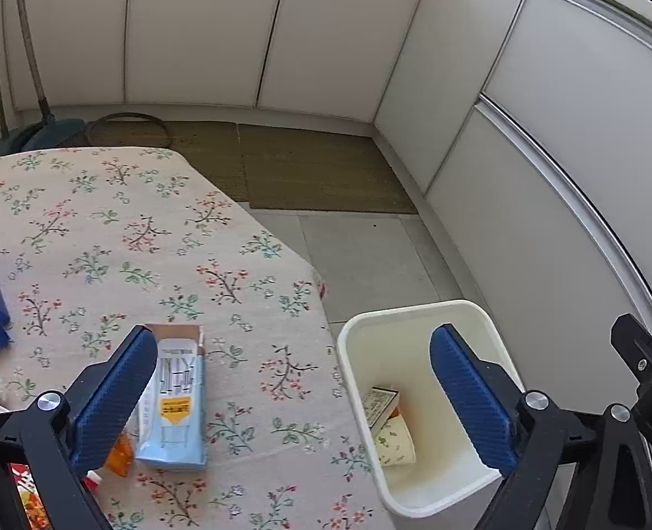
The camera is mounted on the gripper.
Input: Range to the surface at x=373, y=451? Give it in centimeters. Answer in JSON.
Output: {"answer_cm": 27.4}
Input: Range to the surface at x=317, y=131? Give it in centimeters. Answer in JSON.
Output: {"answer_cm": 110.2}
Input: Range to the surface at x=524, y=76? Give it in centimeters. Answer in JSON.
Output: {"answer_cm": 52.9}
Input: Range to the surface at x=186, y=280? Give it in centimeters. Answer in JSON.
Output: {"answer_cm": 33.1}
Input: Range to the surface at x=166, y=453? Give it in centimeters. Answer in JSON.
Output: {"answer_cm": 20.0}
Input: Range to the surface at x=221, y=33? Give it in centimeters. Answer in JSON.
Output: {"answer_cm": 72.6}
Input: Less than 30 cm from the camera: is that where the surface at x=432, y=0 is? Answer in JSON.
Output: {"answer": false}
